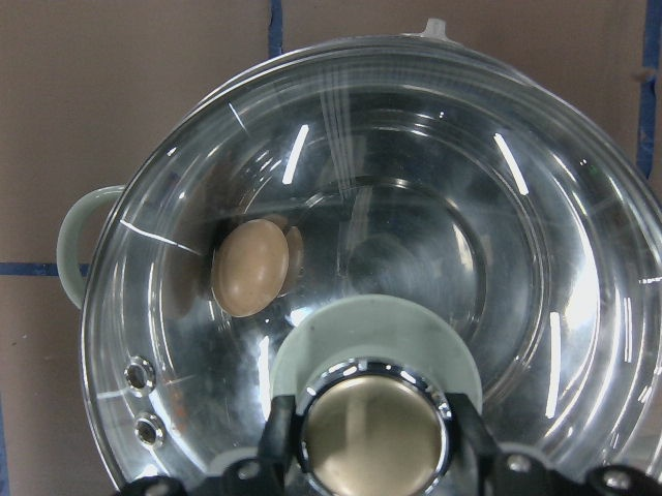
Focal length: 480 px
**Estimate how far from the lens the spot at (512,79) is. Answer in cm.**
Maybe 18.5 centimeters.

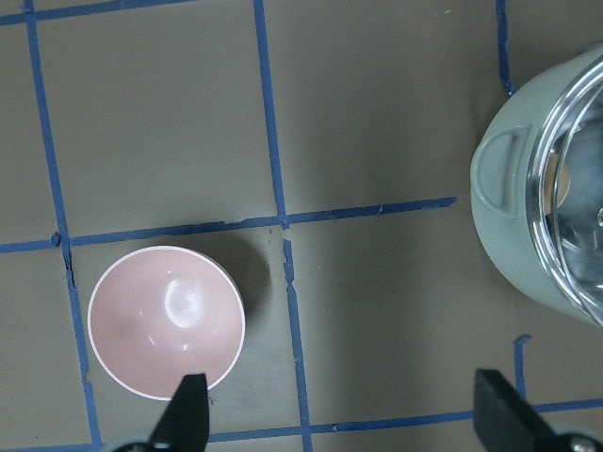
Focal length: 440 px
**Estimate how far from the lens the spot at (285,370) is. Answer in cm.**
Maybe 48.2 centimeters.

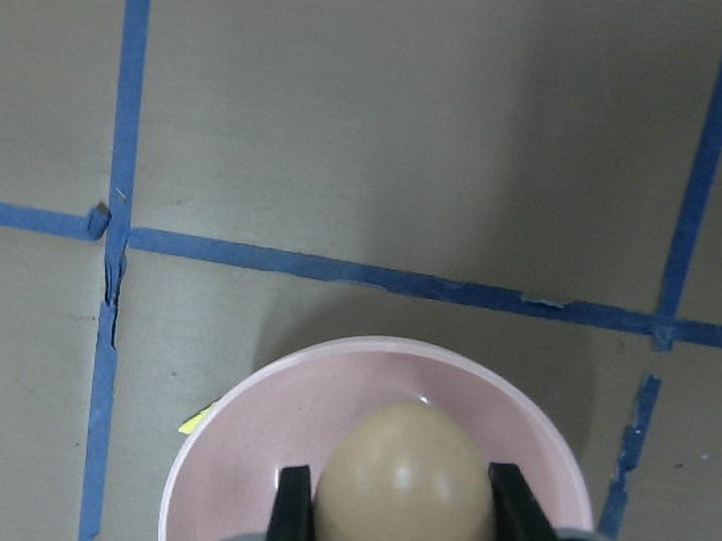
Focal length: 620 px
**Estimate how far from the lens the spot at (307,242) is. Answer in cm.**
Maybe 27.3 centimeters.

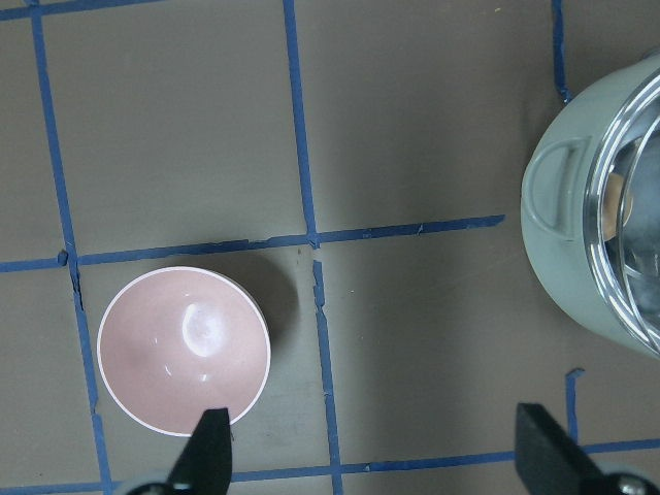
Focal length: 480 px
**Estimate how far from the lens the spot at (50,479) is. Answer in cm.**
Maybe 49.8 centimeters.

